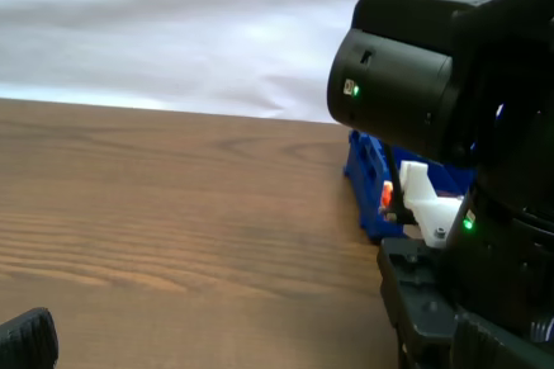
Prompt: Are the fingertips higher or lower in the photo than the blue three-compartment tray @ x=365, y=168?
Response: Lower

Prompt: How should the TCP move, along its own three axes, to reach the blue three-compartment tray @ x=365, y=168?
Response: Right: 0.098 metres; down: 0.091 metres; forward: 0.307 metres

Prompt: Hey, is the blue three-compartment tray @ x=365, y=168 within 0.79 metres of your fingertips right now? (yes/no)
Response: Yes

